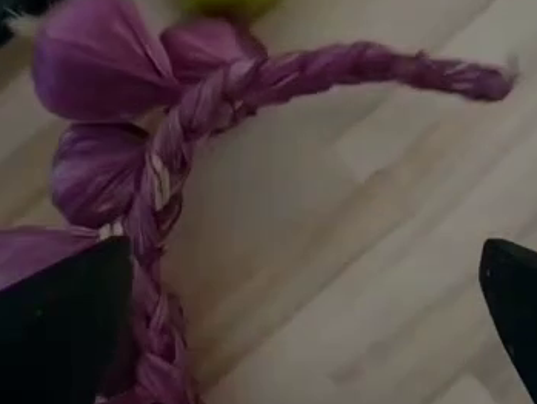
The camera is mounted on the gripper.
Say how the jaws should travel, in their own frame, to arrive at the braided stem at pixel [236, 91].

Left: 2.2 cm, then up: 2.5 cm, then forward: 7.7 cm

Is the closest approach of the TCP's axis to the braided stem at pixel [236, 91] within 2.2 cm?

No

